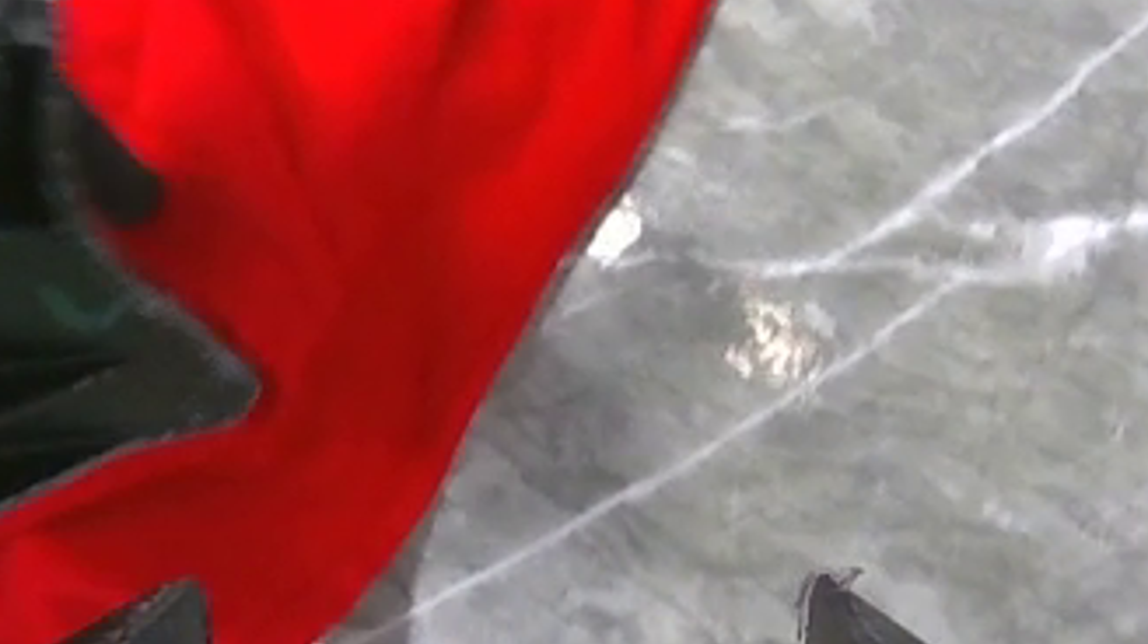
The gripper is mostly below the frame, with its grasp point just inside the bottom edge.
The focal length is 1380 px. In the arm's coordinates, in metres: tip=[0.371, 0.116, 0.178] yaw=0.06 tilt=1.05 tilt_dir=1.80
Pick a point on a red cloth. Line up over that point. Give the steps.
Red cloth: pixel (400, 43)
Where the gripper would land: (747, 639)
Offset right in the image ≈ -0.072 m
Offset up in the image ≈ 0.136 m
Image right, in the arm's axes = (cos(yaw), sin(yaw)) = (cos(0.06), sin(0.06)) = (0.998, 0.060)
Image up, in the arm's axes = (-sin(yaw), cos(yaw)) = (-0.060, 0.998)
Move = offset right × image right + offset up × image up = -0.072 × (0.998, 0.060) + 0.136 × (-0.060, 0.998) = (-0.080, 0.131) m
Target = tip + move = (0.371, 0.116) + (-0.080, 0.131) = (0.291, 0.247) m
Distance to move = √((-0.080)² + 0.131²) = 0.153 m
Lined up to begin with (within 0.02 m)? 0.153 ≥ 0.02, so no
